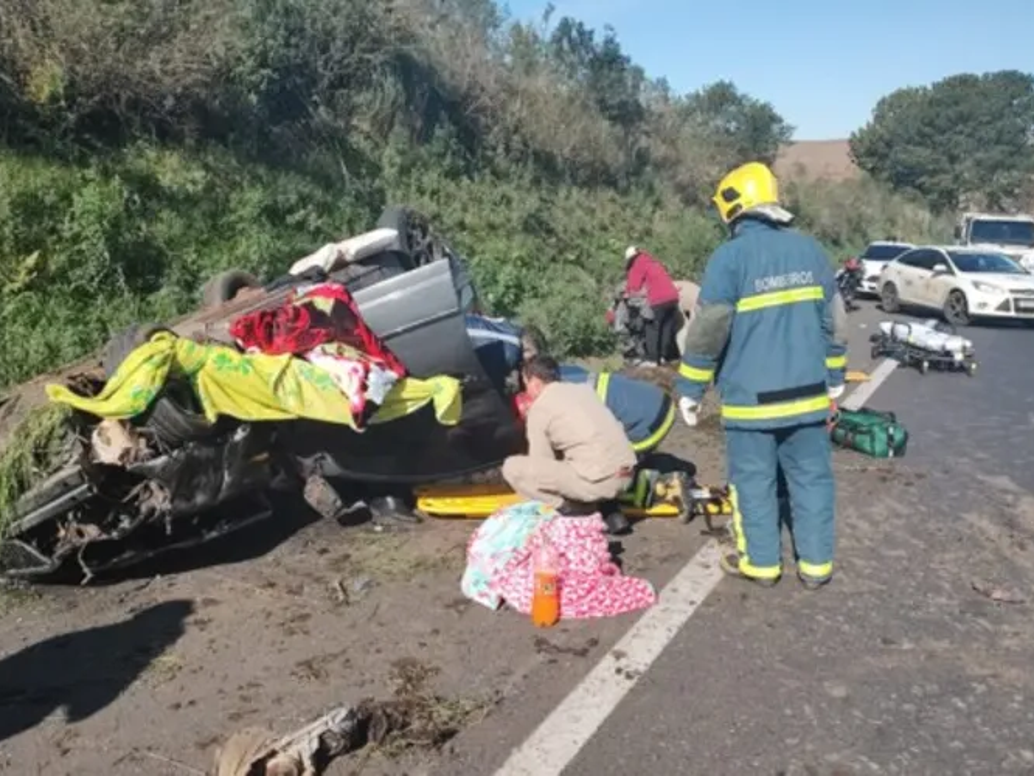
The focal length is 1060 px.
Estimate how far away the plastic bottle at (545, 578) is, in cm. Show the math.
Edges: (545, 540), (545, 627)
True span: about 36.5 cm
Span in pixels = 627 - 540 = 87 px
Depth = focal length * true span / span in pixels = 1060 * 36.5 / 87 = 444.7 cm
